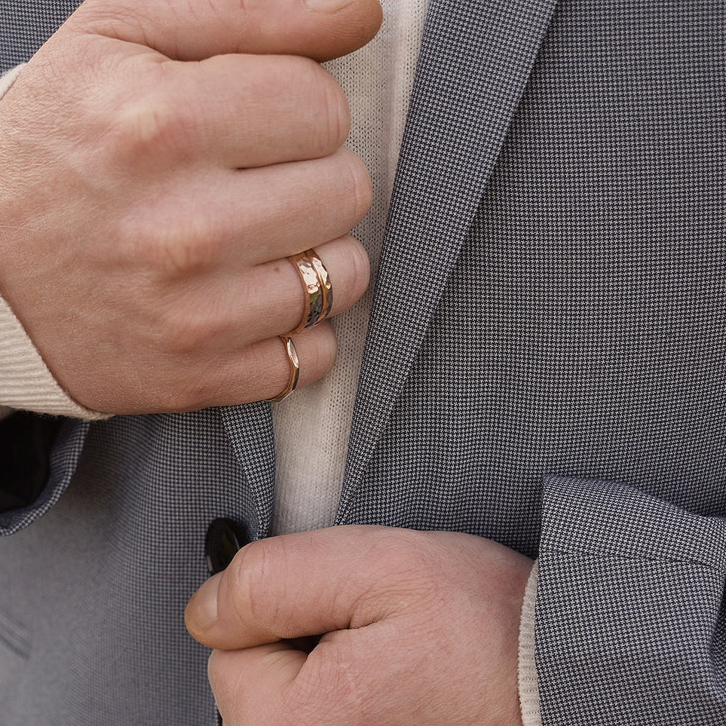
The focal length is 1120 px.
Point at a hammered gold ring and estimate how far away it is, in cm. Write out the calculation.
Location: (312, 290)
Endpoints: (311, 249), (313, 325)
Apparent span = √((313 − 311)² + (325 − 249)²) = 76 px
Actual span ≈ 2.3 cm
Depth = focal length × actual span ÷ apparent span = 1120 × 2.3 ÷ 76 = 33.9 cm
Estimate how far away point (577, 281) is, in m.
0.363
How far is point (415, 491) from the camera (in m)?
0.385
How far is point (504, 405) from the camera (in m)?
0.378
